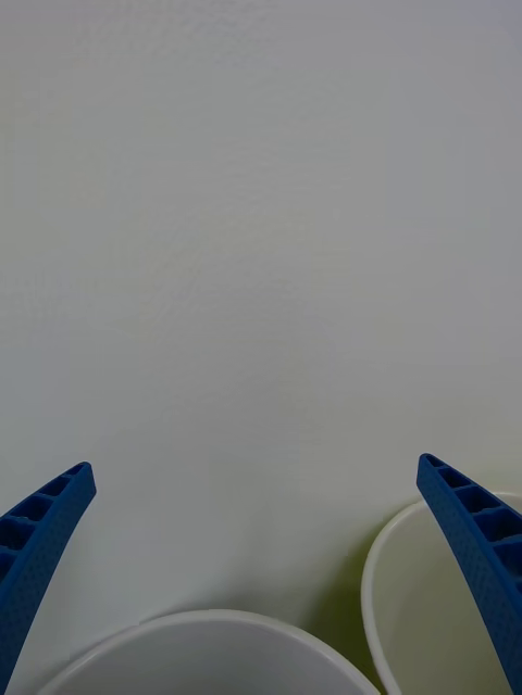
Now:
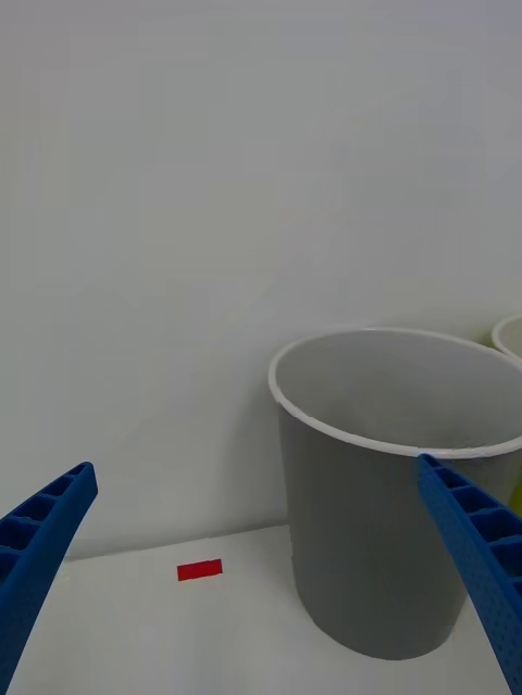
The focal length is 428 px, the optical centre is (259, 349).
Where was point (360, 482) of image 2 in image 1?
out of view
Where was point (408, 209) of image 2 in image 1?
[193, 433]
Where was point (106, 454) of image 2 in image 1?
out of view
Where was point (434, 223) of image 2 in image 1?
[246, 439]
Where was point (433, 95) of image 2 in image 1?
[199, 238]
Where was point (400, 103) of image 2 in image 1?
[134, 263]
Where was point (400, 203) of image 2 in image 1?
[176, 429]
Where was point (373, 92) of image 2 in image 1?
[65, 252]
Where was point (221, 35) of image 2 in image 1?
out of view
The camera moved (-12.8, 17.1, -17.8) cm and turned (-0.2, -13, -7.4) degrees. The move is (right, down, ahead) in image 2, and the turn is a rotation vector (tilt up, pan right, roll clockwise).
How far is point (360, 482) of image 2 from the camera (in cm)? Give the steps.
Same point in image 1: out of view, so can't triangulate
Depth ≈ 27.2 cm
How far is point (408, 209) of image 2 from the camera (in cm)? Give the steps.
Same point in image 1: (193, 433)
Lens distortion: small
Without the rotation = (193, 433) rotated by (0.2, 13, 7.4) degrees = (280, 428)
Shift in y = 428 - 209 = 219 px
Pixels from centre = 428 - 349 = 79 px
Depth = (focal length × move down - pixels from centre × move ahead) / shift = (428 × 17.1 - 79 × (-17.8)) / 219 = (7318.8 - (-1406.2)) / 219 = 8725 / 219 = 39.8 cm
